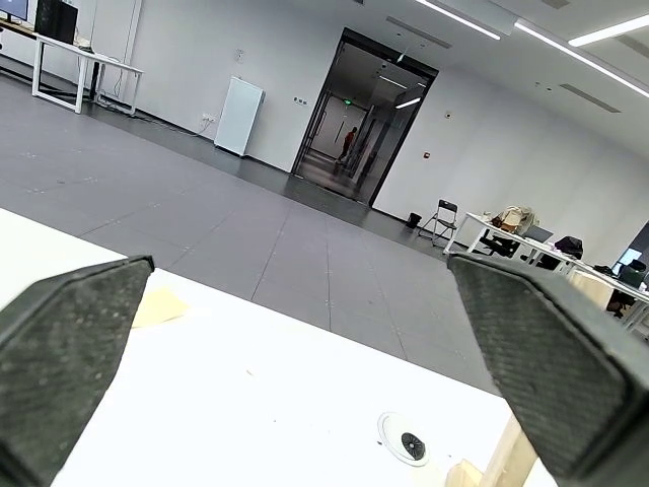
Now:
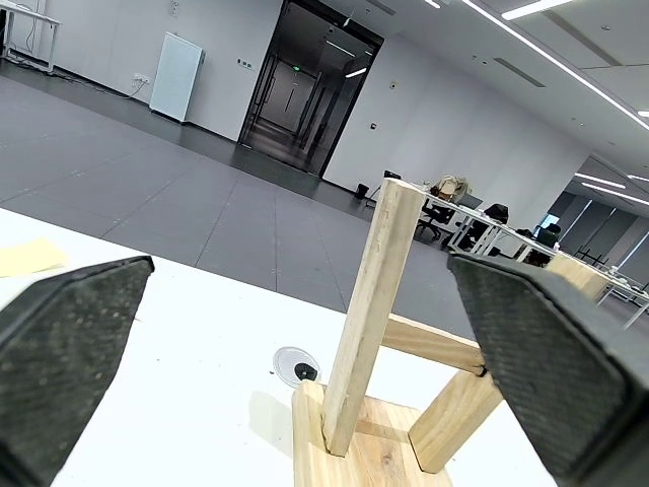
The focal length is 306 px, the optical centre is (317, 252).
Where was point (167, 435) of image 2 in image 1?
out of view
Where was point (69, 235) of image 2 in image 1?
[179, 284]
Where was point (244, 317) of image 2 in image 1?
[340, 374]
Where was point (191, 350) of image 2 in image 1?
[298, 415]
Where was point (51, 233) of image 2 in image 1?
[164, 282]
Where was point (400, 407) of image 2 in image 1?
out of view
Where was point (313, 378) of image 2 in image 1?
[422, 456]
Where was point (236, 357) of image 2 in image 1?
[341, 425]
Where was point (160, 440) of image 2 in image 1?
out of view
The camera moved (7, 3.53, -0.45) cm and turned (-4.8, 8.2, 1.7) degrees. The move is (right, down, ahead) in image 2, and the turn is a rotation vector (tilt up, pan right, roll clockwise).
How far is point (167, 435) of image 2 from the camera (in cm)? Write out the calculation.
In image 1: out of view, so can't triangulate
Estimated depth ≈ 23.2 cm
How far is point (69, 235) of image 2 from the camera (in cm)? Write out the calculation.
In image 1: (179, 284)
Lens distortion: small
Without the rotation = (179, 284) rotated by (4.8, -8.2, -1.7) degrees = (124, 265)
Disparity in x = 124 − 69 = 55 px
Pixels from centre = 124 − 317 = -193 px
Depth = (focal length × move right − pixels from centre × move ahead) ÷ disparity = (306 × 7 − (-193) × (-0.45)) ÷ 55 = (2142 − 86.85) ÷ 55 = 2055.15 ÷ 55 = 37.4 cm
